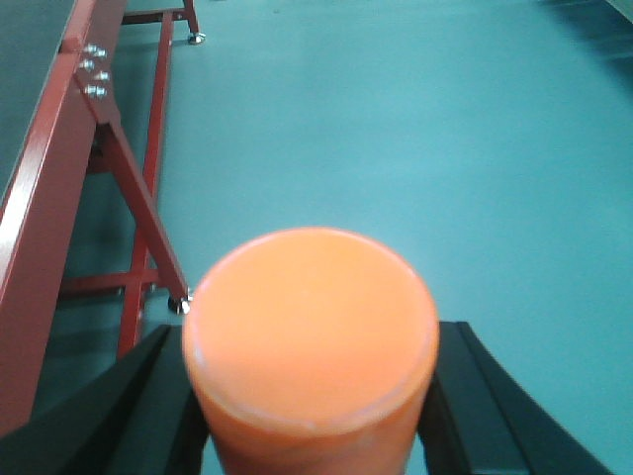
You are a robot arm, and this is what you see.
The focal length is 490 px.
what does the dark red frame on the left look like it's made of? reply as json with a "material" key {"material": "painted metal"}
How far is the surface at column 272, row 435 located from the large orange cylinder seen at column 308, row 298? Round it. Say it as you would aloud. three centimetres
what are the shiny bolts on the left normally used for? they're normally used to fasten parts together.
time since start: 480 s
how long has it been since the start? 480 seconds
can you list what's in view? there's an orange rounded object held between black gripper fingers, a dark red frame with silver bolts, and a teal floor.
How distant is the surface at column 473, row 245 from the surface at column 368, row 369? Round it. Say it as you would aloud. one hundred thirty-six centimetres
